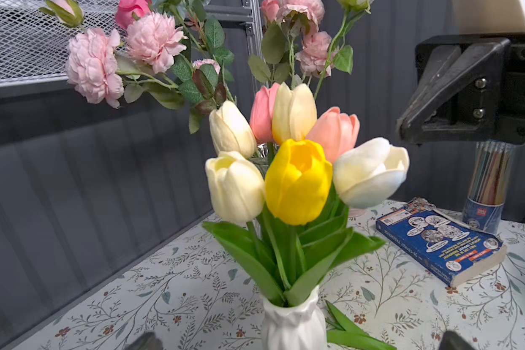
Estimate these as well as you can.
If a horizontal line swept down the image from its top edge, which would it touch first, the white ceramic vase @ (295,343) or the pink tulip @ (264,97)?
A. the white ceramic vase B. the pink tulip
B
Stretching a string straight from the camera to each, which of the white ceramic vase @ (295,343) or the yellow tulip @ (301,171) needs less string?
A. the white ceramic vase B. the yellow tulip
B
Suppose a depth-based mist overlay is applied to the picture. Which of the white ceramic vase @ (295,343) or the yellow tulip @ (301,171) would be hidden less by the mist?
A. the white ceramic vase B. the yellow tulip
B
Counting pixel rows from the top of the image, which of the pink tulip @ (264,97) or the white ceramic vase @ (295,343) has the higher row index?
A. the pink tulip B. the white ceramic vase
B
